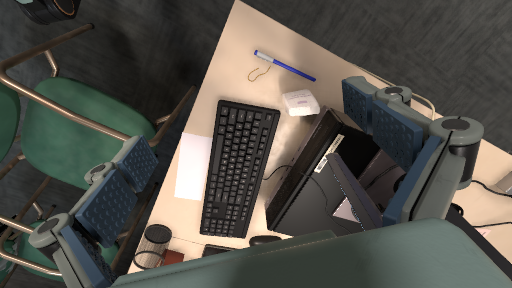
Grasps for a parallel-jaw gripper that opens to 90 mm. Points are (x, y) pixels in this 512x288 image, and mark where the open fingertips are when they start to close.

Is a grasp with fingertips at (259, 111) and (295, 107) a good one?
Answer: No

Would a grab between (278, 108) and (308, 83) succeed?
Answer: No

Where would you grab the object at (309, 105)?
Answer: [[280, 110], [320, 99]]

